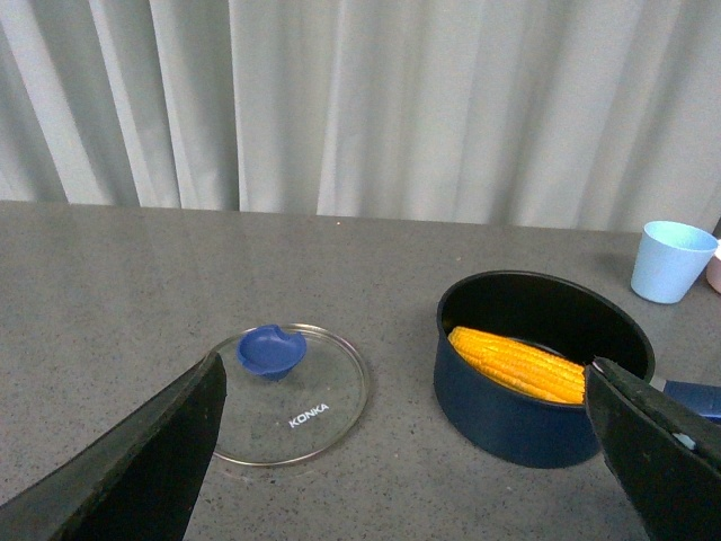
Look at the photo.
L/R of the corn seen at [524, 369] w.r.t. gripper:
right
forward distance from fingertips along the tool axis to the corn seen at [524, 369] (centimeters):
20
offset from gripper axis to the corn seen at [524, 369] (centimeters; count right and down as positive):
[13, 18]
